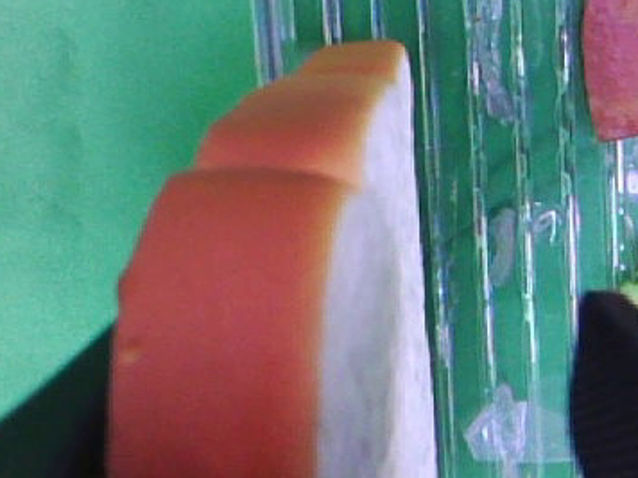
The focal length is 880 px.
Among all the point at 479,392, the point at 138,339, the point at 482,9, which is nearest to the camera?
the point at 138,339

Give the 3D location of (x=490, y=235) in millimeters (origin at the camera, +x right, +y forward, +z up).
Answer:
(42, 215, 1)

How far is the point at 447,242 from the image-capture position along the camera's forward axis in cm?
21.4

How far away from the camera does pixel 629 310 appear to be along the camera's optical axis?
0.111 m

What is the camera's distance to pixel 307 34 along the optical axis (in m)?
0.198

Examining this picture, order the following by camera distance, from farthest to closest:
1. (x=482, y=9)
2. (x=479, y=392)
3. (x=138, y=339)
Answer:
(x=479, y=392) > (x=482, y=9) > (x=138, y=339)

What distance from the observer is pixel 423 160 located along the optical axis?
0.208m

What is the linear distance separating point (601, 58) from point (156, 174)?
10.7 centimetres

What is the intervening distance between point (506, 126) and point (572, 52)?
24 mm

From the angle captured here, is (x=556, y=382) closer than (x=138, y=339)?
No

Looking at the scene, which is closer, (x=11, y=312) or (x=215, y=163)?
(x=215, y=163)

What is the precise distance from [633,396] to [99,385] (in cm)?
5.7

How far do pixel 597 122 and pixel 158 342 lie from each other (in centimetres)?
15.4

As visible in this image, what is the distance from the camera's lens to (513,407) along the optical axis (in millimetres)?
226

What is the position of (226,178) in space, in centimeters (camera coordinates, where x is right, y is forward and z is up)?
(-0.9, 9.0, 0.6)

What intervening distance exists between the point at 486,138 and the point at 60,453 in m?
0.146

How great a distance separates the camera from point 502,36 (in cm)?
20.2

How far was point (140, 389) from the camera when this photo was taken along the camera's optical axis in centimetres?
8.1

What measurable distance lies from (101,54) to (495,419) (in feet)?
0.426

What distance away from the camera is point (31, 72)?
196mm

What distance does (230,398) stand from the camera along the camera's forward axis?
0.258ft

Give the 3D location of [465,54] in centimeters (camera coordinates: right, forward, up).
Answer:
(3.4, 20.3, 4.3)

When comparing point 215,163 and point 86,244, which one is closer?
point 215,163
